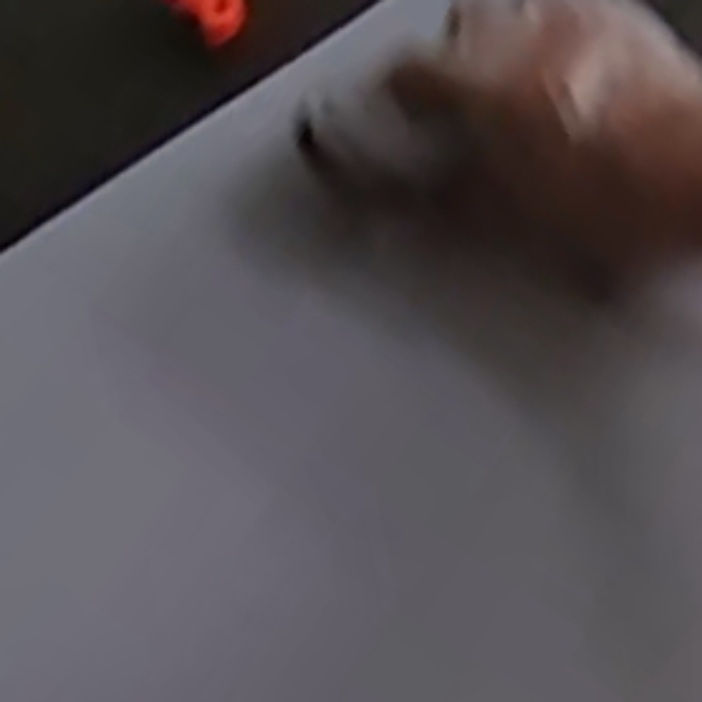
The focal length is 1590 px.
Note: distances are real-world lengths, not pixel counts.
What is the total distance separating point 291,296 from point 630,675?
0.174m

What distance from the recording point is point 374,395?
1.815 ft

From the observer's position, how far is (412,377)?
0.553 meters

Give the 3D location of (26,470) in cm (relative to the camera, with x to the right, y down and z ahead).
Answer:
(-10.8, 4.0, 54.3)

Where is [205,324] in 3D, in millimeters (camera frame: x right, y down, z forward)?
(-50, -9, 561)

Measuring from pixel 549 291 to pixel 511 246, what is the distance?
0.068 ft

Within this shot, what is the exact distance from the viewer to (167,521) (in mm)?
540

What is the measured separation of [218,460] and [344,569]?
0.057m

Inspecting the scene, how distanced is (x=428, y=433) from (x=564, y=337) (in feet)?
0.191

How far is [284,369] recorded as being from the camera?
0.556 meters

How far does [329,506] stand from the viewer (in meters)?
0.542

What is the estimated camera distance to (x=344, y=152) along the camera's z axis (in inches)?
22.21

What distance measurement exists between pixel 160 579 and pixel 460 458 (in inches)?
4.25

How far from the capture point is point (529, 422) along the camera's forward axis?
0.547 m

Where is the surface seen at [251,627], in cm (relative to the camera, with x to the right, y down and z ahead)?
(-3.2, 9.1, 52.7)

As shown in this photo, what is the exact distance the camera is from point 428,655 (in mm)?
524

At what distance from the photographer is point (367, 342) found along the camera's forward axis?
21.92 inches

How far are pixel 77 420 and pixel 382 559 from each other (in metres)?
0.114
